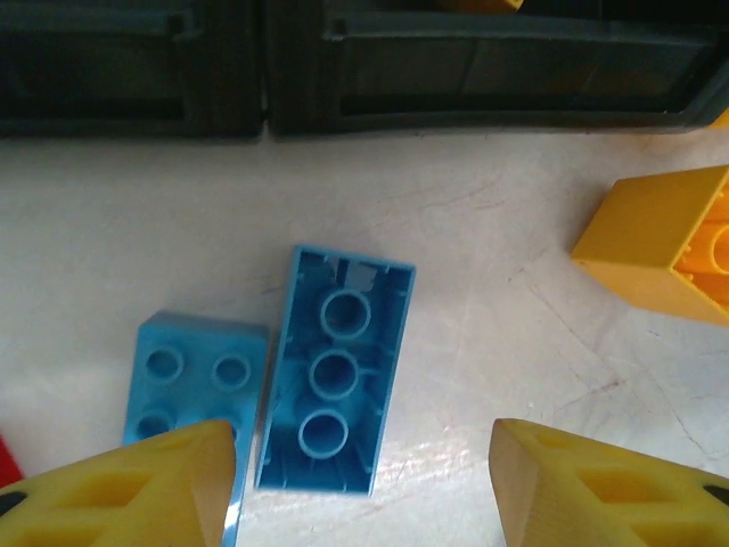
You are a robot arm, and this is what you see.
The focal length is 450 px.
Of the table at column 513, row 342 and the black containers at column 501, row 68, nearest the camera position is the black containers.
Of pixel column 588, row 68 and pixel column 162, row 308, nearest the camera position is pixel column 588, row 68.
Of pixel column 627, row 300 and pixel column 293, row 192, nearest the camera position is pixel column 293, row 192.
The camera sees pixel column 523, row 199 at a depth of 14.6 cm.
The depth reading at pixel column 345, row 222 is 13.5 cm.
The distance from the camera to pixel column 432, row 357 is 14.5 cm.
